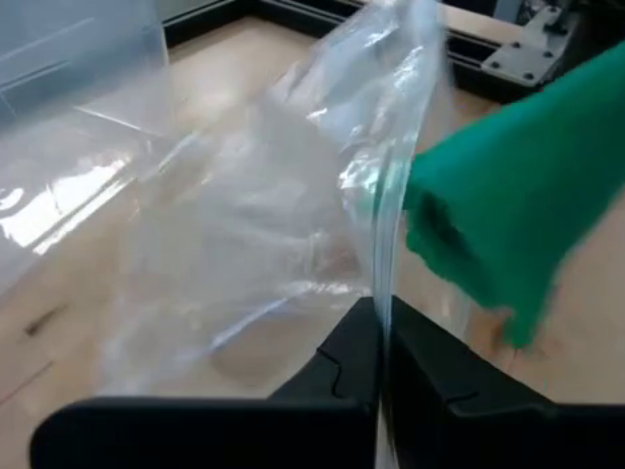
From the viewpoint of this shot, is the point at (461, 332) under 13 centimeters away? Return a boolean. False
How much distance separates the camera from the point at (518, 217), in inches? ~4.0 inches.
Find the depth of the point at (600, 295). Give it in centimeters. ~24.0 centimeters.
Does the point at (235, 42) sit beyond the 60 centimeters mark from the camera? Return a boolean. False
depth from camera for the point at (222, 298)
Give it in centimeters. ~24.2 centimeters.
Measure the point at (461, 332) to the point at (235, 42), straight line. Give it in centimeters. ~38.3 centimeters.
